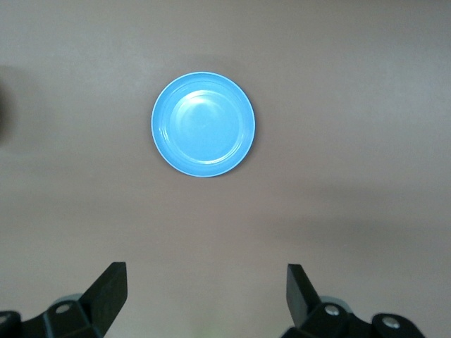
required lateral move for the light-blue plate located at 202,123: Left.
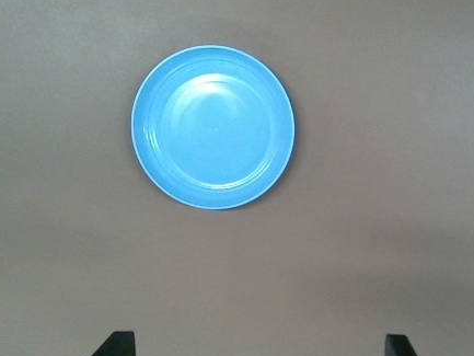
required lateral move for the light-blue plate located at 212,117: Left.
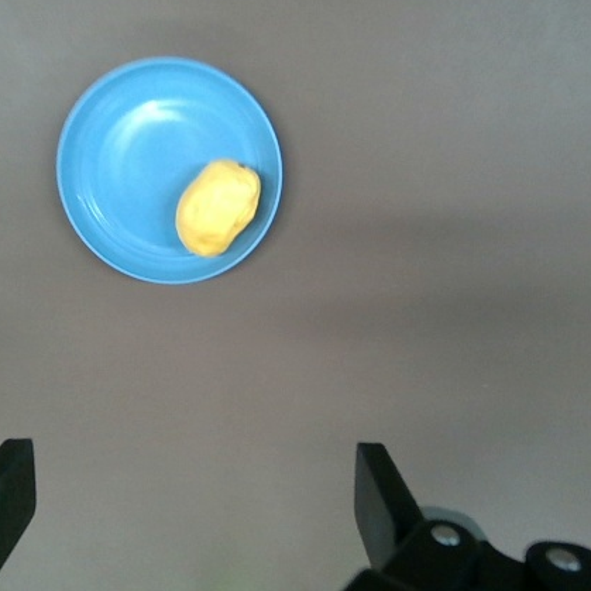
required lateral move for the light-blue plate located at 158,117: Left.
